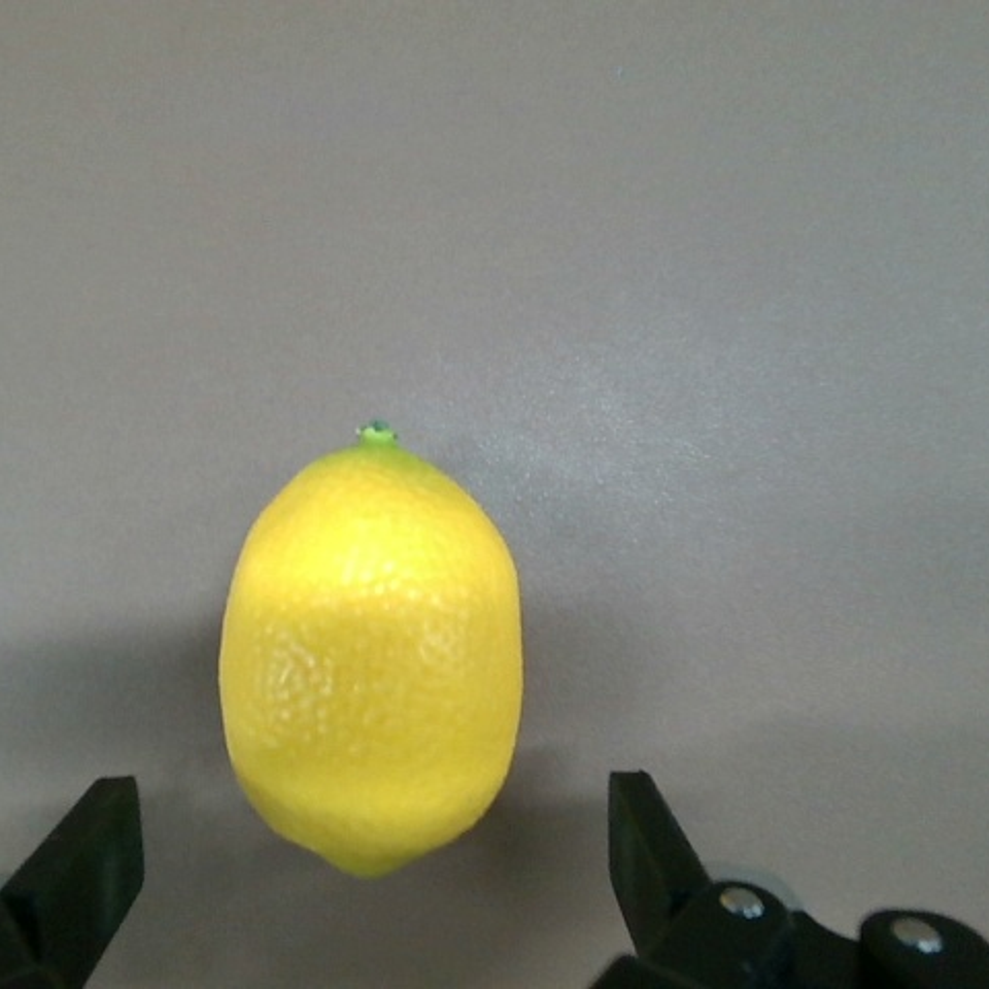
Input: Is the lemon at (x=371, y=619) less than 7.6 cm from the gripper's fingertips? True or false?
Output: True
